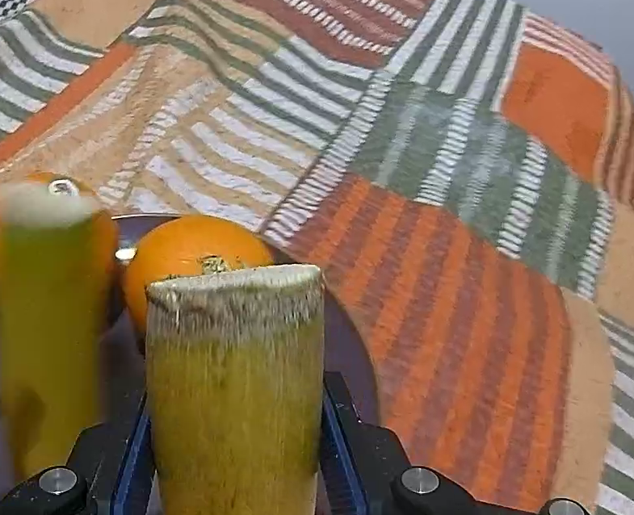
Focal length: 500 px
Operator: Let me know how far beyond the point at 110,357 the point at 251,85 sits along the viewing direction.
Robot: Approximately 0.152 meters.
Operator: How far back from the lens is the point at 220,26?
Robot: Approximately 0.367 meters.
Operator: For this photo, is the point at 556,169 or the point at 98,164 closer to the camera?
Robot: The point at 98,164.
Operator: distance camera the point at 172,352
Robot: Approximately 0.085 meters.
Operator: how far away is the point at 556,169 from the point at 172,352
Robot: Approximately 0.350 meters.
